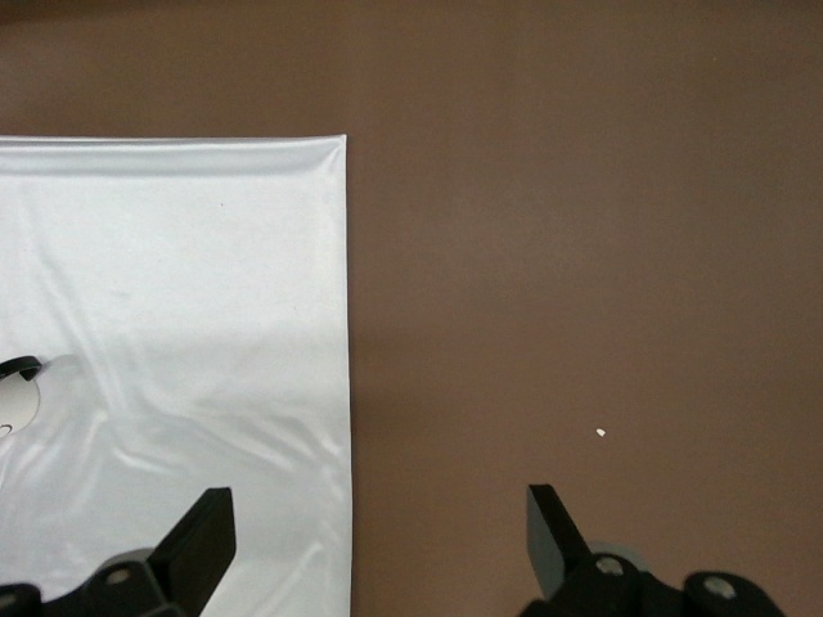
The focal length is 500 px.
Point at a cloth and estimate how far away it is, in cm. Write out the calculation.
Position in the image: (172, 269)
Endpoints: (40, 376), (347, 376)
Apparent size = 347 - 40 = 307 px
True size ≈ 37.7 cm
Distance from the camera = focal length × true size / apparent size = 500 × 37.7 / 307 = 61.4 cm
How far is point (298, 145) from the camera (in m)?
0.582
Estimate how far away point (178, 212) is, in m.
0.589
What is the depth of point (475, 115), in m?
0.580
